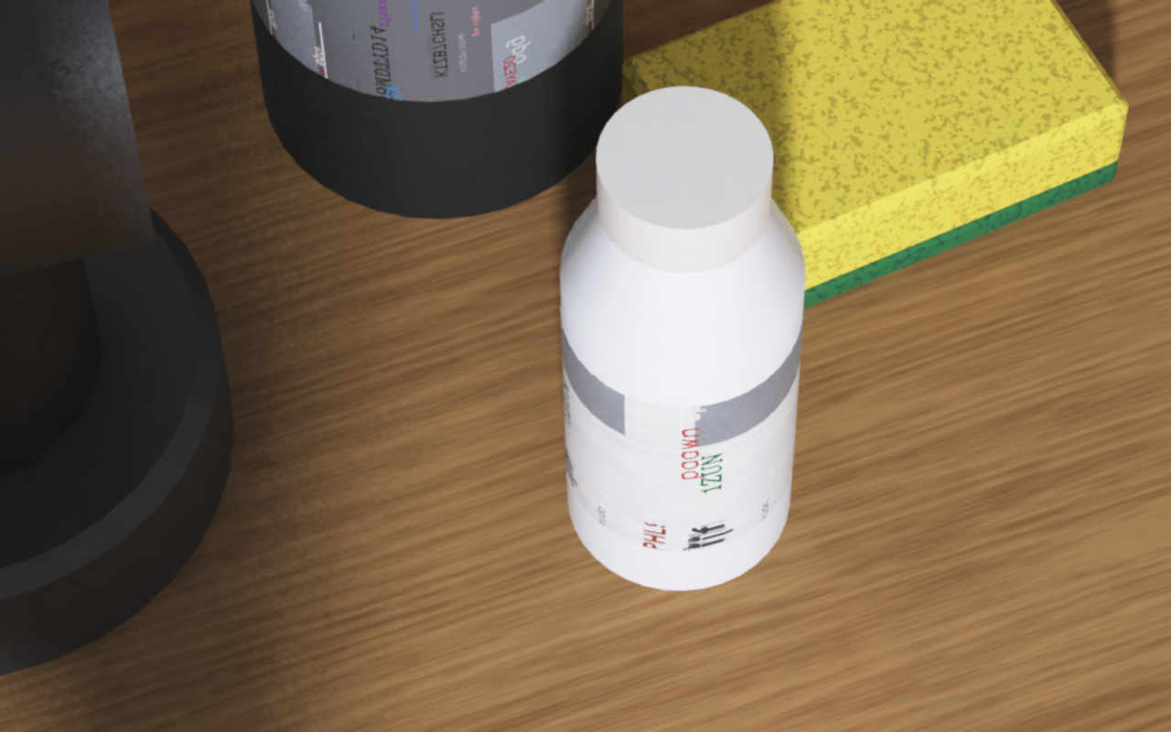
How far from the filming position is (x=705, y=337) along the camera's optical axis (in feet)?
2.067

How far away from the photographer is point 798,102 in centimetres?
72.9

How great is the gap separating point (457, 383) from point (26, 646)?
10.3 cm

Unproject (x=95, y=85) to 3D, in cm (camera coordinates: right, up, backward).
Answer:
(-7.8, 4.5, -58.0)

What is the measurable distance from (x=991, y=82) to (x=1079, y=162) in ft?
0.081

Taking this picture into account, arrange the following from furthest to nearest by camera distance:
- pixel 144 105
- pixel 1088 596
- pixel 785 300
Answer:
pixel 144 105
pixel 1088 596
pixel 785 300

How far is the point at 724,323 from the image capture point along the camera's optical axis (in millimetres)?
629

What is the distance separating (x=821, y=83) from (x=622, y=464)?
0.354 ft

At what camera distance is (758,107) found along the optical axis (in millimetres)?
729

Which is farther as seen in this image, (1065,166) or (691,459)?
(1065,166)

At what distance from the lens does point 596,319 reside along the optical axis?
25.03 inches

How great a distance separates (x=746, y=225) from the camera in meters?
0.616

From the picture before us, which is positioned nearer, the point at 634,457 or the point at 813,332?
the point at 634,457

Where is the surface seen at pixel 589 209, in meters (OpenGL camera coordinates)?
(0.001, 0.028, -0.639)

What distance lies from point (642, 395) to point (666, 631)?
0.225 ft

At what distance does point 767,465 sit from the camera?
0.673 m

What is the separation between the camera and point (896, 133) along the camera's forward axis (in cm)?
72.5
